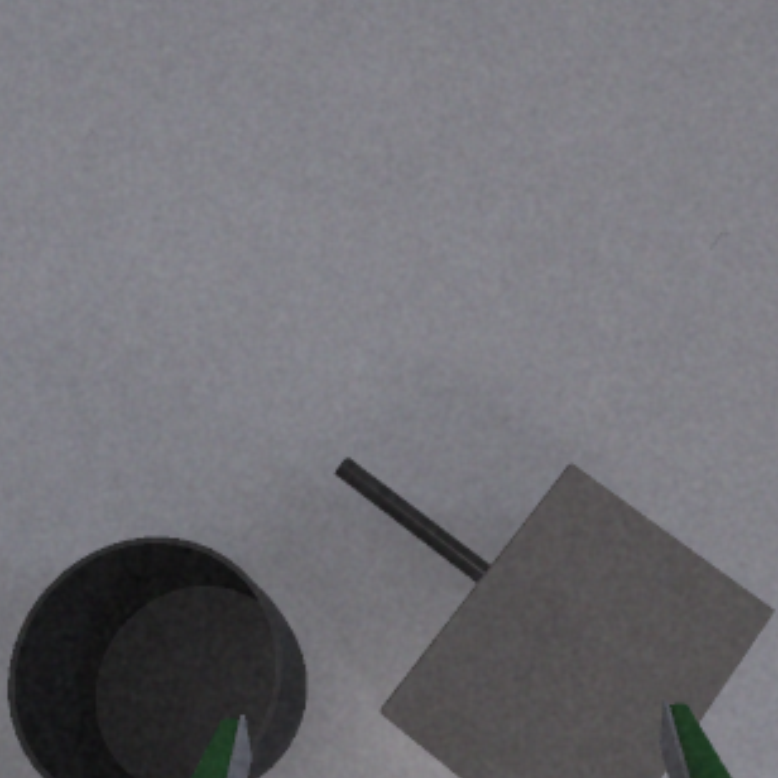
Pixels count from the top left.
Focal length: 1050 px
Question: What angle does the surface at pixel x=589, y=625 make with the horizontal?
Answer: 0 deg.

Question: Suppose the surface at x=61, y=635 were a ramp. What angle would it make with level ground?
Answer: 89 deg.

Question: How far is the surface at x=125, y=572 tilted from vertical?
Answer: 1 deg.

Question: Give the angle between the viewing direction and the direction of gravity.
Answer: 20 deg.

